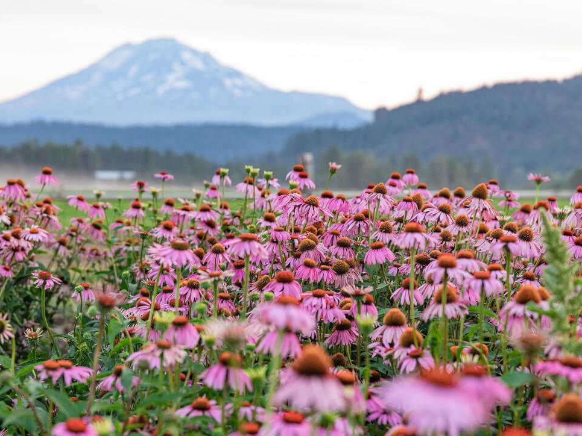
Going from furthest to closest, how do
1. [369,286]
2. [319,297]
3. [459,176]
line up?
[459,176] > [369,286] > [319,297]

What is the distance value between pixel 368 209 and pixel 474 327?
1.56 metres

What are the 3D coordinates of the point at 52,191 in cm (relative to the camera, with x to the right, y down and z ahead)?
(-534, -59, 1221)

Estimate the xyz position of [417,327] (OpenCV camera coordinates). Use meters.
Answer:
(0.68, 0.60, 3.02)

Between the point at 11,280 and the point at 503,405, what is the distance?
4004 mm

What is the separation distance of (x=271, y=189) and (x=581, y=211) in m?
2.71

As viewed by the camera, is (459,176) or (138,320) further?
(459,176)

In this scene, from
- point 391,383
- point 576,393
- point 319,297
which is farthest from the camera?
point 319,297

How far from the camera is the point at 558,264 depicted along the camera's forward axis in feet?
5.97

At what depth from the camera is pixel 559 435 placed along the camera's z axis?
1.38m

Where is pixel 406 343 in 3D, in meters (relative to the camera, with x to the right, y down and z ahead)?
(0.47, 0.51, 2.28)

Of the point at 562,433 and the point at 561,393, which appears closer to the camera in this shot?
the point at 562,433

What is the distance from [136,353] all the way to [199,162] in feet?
248

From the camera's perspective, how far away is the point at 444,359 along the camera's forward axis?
2112mm

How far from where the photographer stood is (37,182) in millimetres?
5135

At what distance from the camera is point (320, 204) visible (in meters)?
3.78

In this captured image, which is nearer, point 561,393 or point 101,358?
point 561,393

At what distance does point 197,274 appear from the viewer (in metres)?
3.24

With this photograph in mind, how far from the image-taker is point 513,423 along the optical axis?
2.27 m

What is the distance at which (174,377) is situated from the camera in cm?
209

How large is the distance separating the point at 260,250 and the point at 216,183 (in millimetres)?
2711

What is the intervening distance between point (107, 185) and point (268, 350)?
69391 millimetres

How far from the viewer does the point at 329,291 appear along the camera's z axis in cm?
278
